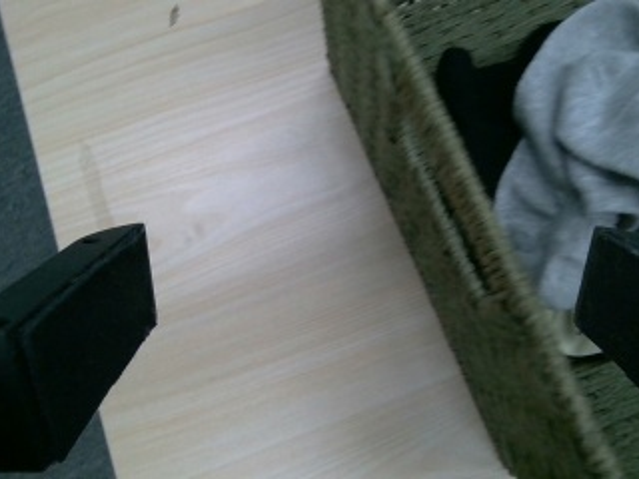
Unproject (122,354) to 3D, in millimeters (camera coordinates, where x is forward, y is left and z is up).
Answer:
(84, 38, -22)

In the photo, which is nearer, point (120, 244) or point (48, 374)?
point (48, 374)

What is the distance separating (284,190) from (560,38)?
16.4 centimetres

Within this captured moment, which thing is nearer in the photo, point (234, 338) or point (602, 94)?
point (602, 94)

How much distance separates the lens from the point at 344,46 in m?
0.21

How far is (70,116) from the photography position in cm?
28.3

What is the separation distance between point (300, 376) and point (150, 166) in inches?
6.15

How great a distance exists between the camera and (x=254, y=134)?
0.27 m

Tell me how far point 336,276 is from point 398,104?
0.366 ft

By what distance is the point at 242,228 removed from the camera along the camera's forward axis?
0.26 m

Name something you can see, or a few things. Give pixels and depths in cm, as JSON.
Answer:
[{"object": "grey sock", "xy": [592, 150], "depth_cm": 18.1}]

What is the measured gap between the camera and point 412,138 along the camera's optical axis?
186mm

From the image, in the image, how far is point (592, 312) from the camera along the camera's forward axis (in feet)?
0.29

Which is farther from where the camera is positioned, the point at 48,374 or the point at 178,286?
the point at 178,286

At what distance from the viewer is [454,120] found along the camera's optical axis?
0.22 metres

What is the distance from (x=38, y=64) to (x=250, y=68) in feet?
0.47

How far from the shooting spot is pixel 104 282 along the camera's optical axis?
0.08 metres

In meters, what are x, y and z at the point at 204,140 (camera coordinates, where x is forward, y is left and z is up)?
(0.272, 0.071, 0.062)
